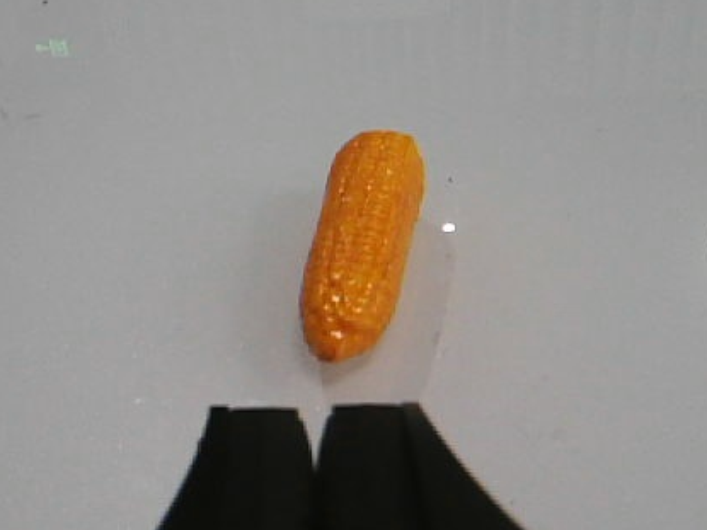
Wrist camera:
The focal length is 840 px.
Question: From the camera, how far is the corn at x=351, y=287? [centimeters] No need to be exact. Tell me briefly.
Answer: From where the picture was taken, the corn at x=351, y=287 is about 32 cm away.

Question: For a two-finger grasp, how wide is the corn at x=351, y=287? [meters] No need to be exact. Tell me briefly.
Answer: To grasp the corn at x=351, y=287, the gripper must open about 0.04 m.

